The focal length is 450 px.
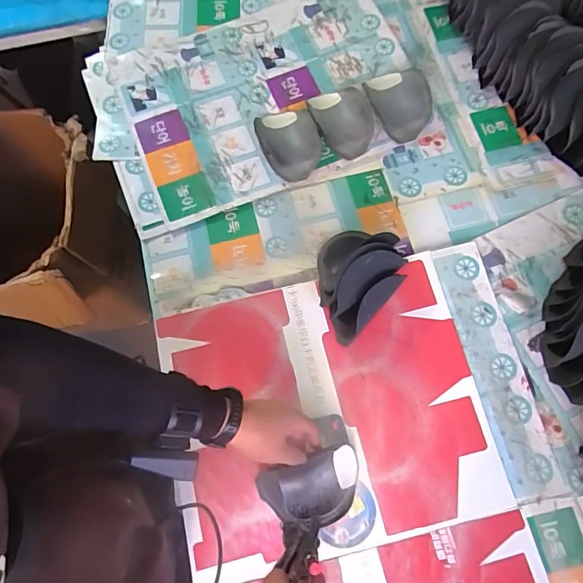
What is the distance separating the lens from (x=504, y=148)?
826 mm

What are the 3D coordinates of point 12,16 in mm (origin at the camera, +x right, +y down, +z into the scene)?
(-612, -604, 977)

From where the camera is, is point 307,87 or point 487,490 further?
point 307,87

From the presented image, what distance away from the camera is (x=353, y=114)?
825 mm

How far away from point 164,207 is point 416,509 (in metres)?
0.63

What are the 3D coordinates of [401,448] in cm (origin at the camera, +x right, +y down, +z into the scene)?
(16.4, 23.3, 66.3)

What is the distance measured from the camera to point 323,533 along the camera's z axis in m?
0.63

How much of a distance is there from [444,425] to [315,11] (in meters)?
0.85

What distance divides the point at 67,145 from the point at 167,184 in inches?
18.82

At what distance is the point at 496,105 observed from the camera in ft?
2.80

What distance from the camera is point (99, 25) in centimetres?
97.7

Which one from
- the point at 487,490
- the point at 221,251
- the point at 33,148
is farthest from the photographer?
the point at 33,148

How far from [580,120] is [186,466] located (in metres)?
0.81

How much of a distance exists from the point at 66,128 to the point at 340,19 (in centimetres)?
68.4

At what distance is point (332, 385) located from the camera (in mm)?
683

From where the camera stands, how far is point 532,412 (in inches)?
26.56

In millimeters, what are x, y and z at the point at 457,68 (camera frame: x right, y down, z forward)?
(331, -445, 890)

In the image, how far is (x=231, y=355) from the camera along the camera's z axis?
0.70 metres

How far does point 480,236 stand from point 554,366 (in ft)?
0.79

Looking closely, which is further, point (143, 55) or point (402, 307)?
point (143, 55)

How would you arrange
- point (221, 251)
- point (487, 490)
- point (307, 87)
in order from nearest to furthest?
point (487, 490) → point (221, 251) → point (307, 87)

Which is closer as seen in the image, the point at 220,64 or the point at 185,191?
the point at 185,191

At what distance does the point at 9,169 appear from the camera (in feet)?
3.94
